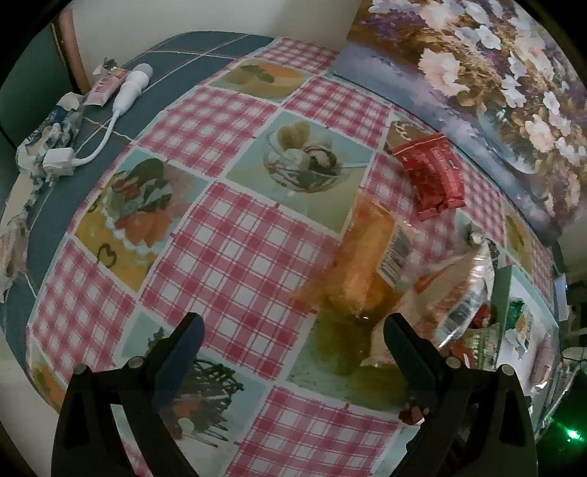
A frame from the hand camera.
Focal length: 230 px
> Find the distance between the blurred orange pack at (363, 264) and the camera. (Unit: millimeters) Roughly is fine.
134 millimeters
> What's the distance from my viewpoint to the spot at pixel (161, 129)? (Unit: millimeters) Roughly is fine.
198 millimeters
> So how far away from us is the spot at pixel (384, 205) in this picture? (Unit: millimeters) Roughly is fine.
203 millimeters
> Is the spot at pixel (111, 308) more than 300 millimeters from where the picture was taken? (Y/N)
N
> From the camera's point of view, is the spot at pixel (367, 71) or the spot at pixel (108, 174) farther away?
The spot at pixel (367, 71)
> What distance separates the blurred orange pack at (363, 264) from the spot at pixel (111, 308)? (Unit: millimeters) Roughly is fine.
199 millimeters
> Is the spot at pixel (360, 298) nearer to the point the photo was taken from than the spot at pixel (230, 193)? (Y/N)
Y
